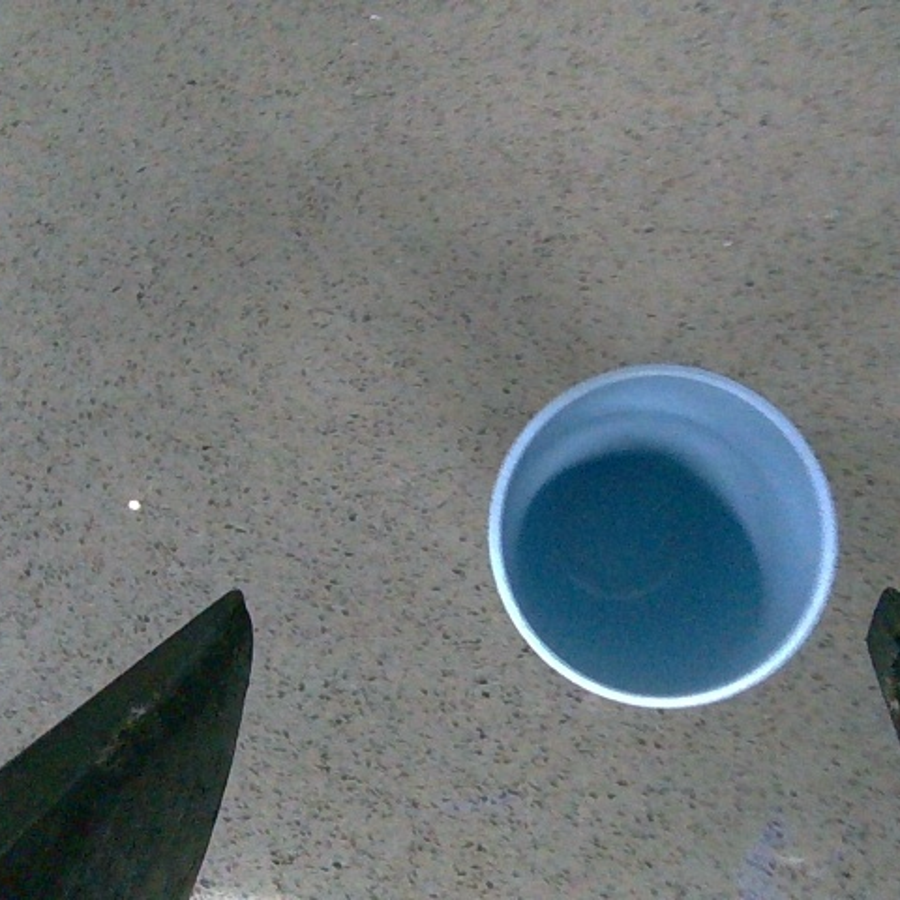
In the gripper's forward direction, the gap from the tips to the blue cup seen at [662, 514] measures 15 cm.
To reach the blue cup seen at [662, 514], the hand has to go right.
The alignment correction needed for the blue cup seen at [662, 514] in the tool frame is 6 cm right and 8 cm down.
